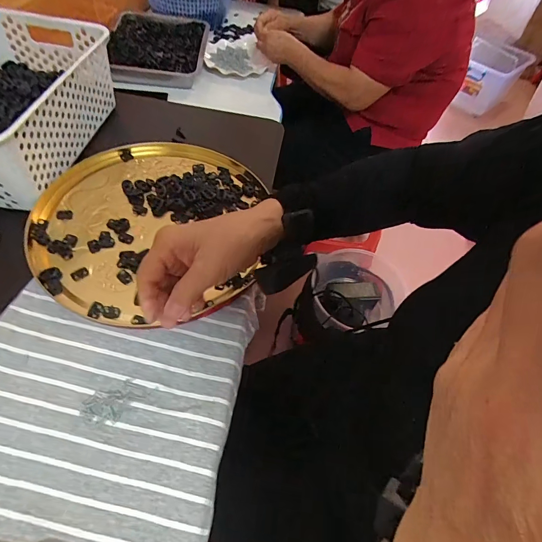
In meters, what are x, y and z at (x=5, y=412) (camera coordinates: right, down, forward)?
(-0.236, 0.126, 0.309)

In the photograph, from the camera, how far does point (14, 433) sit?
11.78 inches

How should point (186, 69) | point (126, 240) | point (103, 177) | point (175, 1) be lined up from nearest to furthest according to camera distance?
point (126, 240) → point (103, 177) → point (186, 69) → point (175, 1)

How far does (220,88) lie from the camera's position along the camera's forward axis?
84.5 cm

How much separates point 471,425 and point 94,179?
52.2cm

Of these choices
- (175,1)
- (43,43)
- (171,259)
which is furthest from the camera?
(175,1)

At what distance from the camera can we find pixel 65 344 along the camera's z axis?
1.148 feet

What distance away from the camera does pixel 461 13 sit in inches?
27.95

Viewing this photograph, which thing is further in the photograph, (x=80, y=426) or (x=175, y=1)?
(x=175, y=1)

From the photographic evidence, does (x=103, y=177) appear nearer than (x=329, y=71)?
Yes

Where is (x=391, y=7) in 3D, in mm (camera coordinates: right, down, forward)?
(243, -534, 701)

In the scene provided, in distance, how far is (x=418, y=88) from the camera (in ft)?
2.686

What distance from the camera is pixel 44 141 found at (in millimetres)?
426

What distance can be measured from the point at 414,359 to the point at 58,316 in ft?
1.505

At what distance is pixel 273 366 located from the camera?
0.530 meters

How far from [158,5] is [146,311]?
42.06 inches

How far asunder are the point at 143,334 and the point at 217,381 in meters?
0.093

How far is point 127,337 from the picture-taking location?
1.180 feet

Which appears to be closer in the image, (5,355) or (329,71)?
(5,355)

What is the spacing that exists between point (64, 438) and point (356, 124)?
0.884m

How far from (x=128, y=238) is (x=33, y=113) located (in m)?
0.173

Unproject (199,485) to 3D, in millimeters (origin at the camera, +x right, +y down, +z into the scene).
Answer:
(-60, 180, 291)

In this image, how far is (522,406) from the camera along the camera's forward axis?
0.081m
